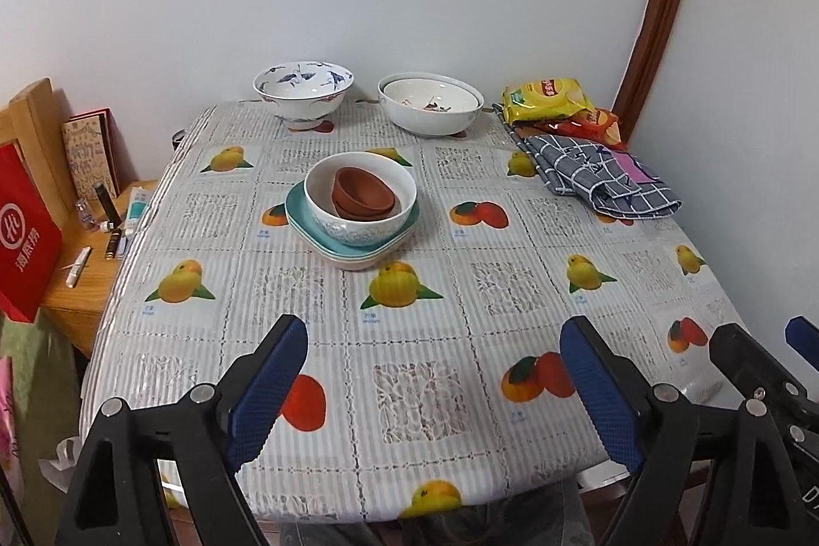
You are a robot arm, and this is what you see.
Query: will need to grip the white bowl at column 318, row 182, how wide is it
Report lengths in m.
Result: 0.118 m
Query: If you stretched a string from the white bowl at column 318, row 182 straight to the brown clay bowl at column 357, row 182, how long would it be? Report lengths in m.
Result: 0.049 m
